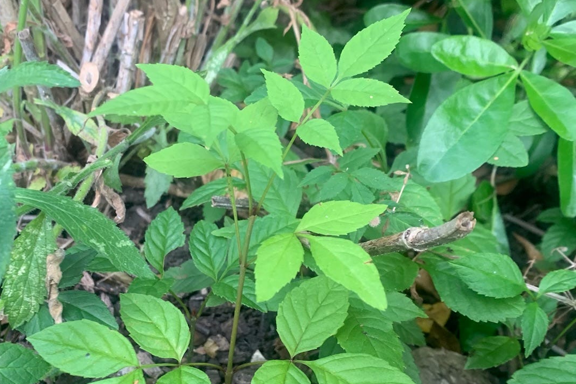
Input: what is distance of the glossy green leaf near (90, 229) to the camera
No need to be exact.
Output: 0.36 meters.
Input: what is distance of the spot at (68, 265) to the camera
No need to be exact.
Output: 0.40 meters.
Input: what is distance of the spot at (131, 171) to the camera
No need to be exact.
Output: 0.58 meters.
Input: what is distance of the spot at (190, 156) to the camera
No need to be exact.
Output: 0.34 meters.
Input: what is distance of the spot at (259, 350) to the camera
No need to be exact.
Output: 0.49 meters.
